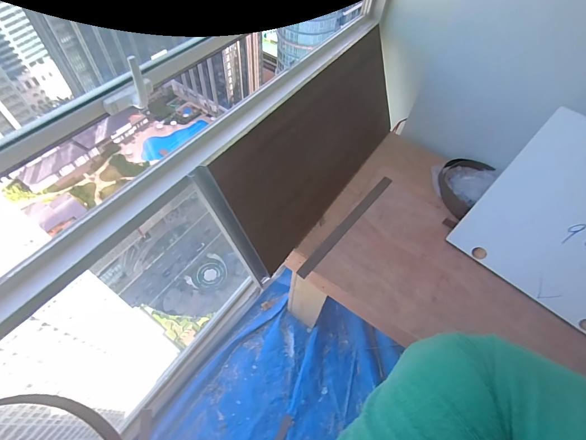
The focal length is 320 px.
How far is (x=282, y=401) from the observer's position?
1.218m

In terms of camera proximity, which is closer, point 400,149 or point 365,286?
point 365,286

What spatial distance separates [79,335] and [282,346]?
844 mm

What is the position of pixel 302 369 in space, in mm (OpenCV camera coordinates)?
(37, 594, 1256)

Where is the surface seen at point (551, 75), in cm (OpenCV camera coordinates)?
(65.2, -36.4, 79.9)

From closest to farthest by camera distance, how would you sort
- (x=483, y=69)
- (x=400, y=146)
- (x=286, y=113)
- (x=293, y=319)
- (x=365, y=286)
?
(x=286, y=113), (x=365, y=286), (x=483, y=69), (x=400, y=146), (x=293, y=319)

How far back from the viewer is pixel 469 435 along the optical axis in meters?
0.147

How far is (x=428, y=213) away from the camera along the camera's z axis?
0.942 meters

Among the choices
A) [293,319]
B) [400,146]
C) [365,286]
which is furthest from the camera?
[293,319]

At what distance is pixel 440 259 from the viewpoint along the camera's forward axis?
2.792 feet

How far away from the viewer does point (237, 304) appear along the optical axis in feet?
4.471

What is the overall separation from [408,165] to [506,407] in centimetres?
99.1

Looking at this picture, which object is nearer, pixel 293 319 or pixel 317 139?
pixel 317 139

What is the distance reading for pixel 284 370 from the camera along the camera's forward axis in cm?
127.4

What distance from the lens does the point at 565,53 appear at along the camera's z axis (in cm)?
75.7

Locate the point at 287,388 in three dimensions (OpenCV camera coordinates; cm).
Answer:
(-2.3, 66.2, 124.1)

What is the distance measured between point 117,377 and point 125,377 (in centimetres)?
3.3

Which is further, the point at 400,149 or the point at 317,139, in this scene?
the point at 400,149

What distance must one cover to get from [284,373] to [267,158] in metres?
0.934

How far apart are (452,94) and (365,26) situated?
0.388 meters

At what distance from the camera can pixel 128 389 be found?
1.400 meters

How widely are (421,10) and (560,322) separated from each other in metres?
0.972

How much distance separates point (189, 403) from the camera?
118.6 centimetres
